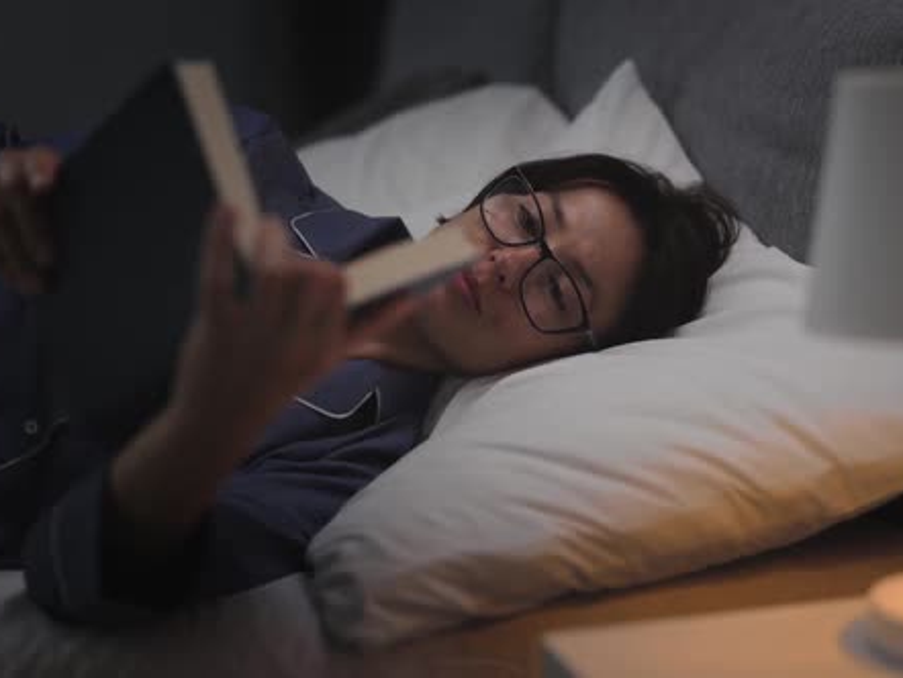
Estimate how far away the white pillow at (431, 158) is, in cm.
197.0
